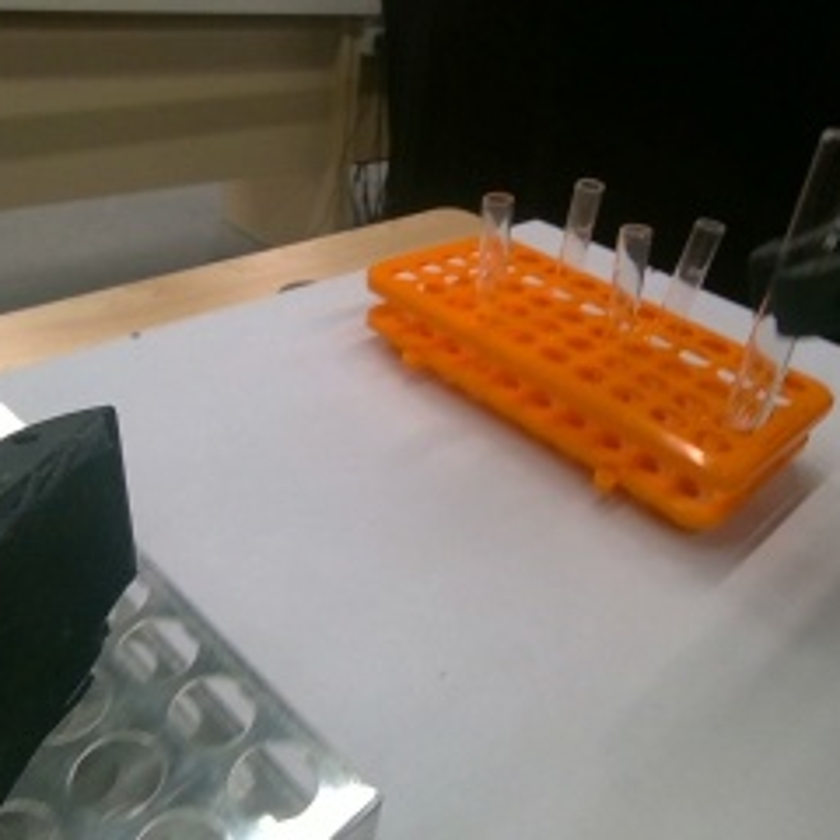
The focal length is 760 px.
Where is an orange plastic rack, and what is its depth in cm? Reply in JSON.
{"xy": [610, 393], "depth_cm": 36.3}
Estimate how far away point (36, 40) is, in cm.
136.4
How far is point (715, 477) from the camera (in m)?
0.329
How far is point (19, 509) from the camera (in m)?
0.069
